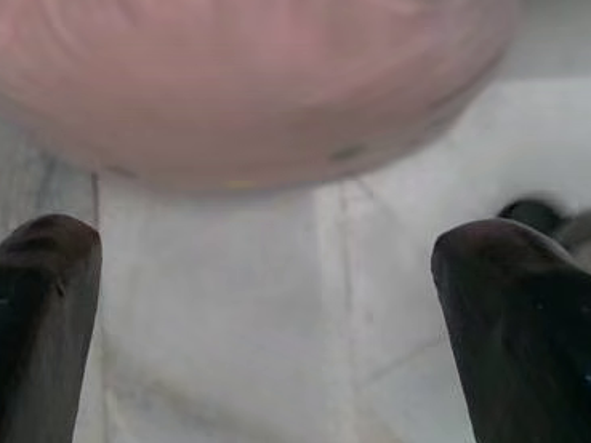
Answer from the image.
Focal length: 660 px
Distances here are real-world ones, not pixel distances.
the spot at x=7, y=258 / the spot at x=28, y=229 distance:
1.2 centimetres
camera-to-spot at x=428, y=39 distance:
38.5 centimetres
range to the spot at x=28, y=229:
8.7 centimetres
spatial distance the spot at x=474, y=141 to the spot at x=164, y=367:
37.5 centimetres
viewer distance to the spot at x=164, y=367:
65.5 centimetres
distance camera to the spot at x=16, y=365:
6.1 centimetres
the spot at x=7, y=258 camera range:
7.6 centimetres
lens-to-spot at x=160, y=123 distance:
42.5 centimetres
